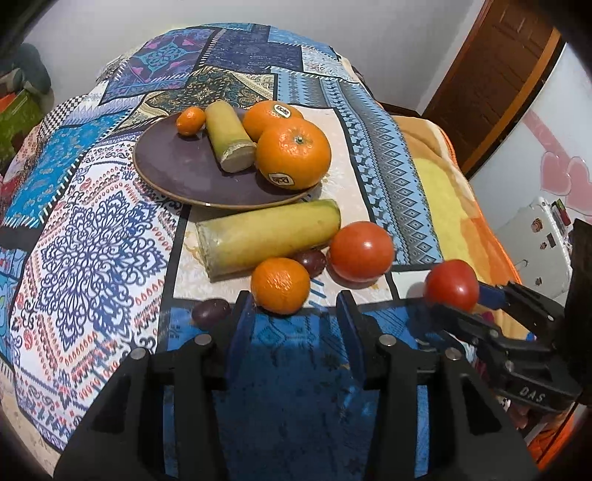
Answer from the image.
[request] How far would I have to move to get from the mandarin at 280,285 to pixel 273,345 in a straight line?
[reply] ~3.9 centimetres
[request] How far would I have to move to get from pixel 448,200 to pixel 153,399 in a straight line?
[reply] ~34.2 centimetres
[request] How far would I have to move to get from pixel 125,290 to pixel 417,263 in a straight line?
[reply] ~24.1 centimetres
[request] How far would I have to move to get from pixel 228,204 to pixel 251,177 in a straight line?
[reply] ~5.7 centimetres
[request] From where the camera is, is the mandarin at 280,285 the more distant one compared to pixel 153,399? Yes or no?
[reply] yes
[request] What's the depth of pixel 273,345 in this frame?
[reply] ~12.7 centimetres
